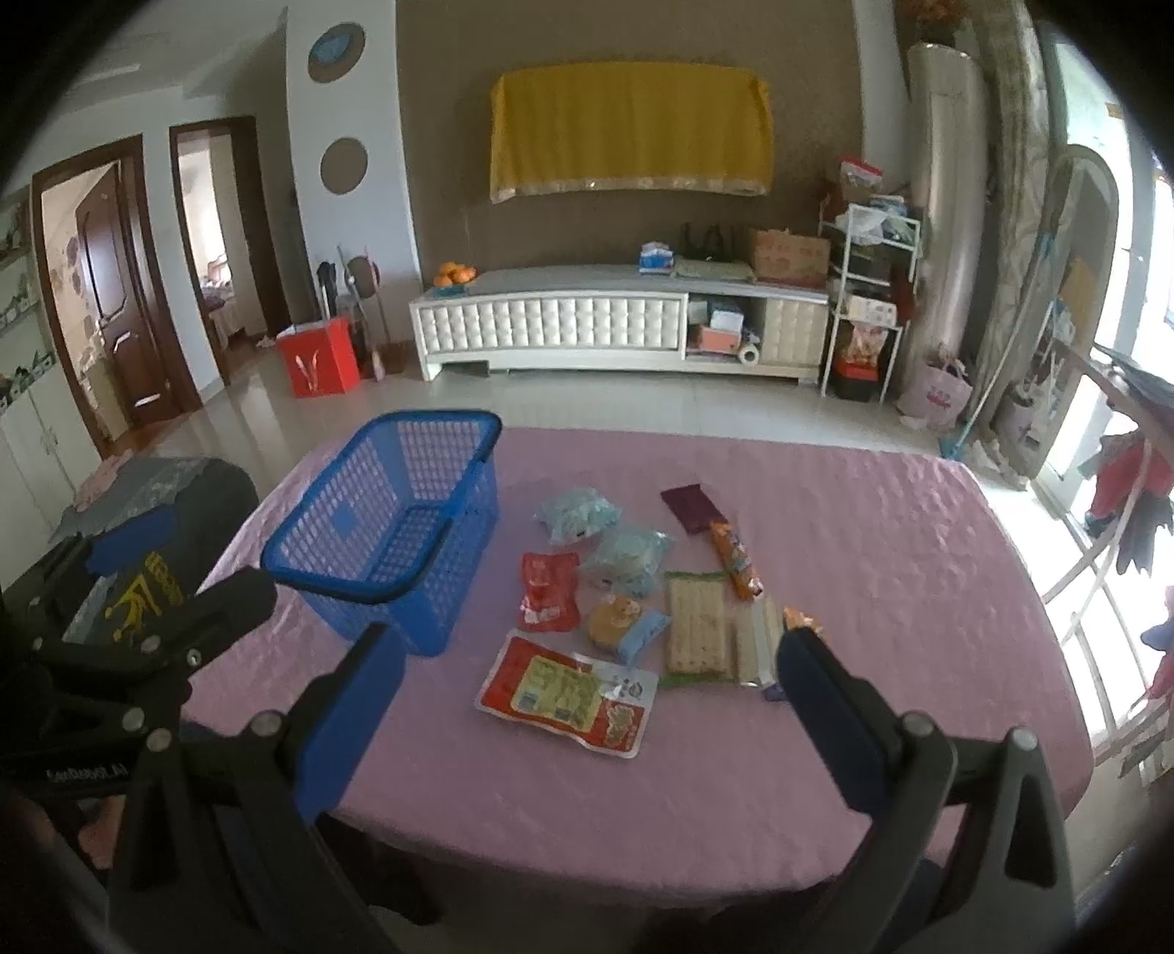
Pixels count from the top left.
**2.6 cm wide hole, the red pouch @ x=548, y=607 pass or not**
no

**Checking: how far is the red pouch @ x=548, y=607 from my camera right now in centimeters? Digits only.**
43.1

